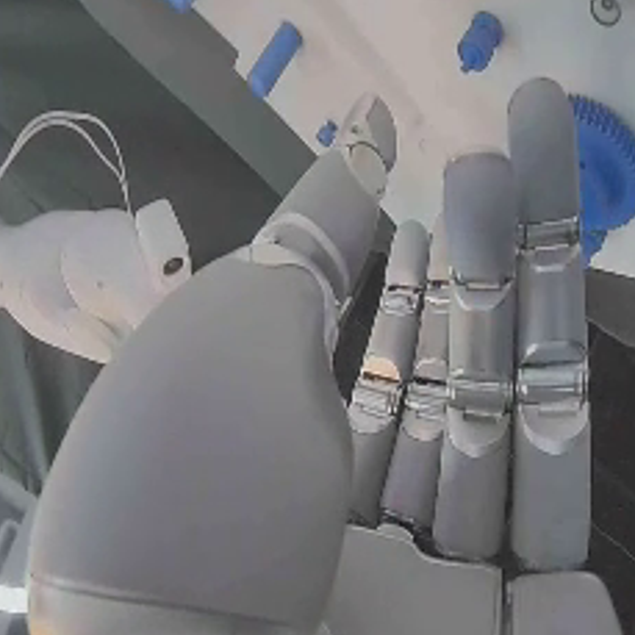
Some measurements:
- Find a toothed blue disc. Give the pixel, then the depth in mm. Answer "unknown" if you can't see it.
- x=603, y=173, 115 mm
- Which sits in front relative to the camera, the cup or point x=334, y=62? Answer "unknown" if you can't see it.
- unknown
